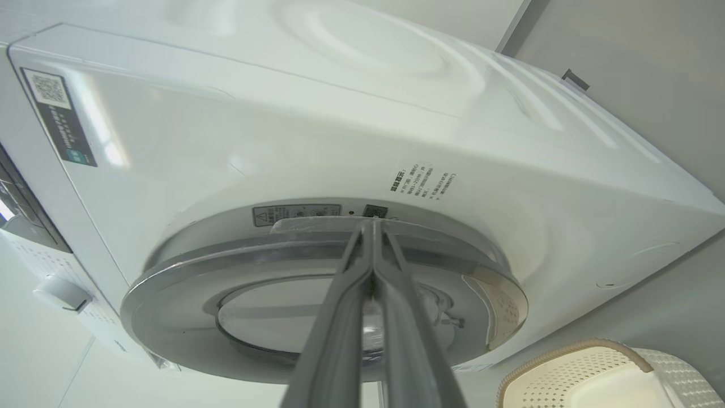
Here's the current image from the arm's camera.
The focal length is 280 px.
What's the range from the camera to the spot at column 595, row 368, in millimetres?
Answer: approximately 355 mm
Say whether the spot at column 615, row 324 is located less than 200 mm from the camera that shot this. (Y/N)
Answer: N
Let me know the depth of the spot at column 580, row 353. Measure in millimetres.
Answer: approximately 341 mm
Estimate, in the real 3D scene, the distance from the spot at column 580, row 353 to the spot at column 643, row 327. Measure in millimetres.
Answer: approximately 130 mm
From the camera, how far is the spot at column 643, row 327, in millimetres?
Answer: approximately 375 mm
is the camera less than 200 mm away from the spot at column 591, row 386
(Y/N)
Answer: N
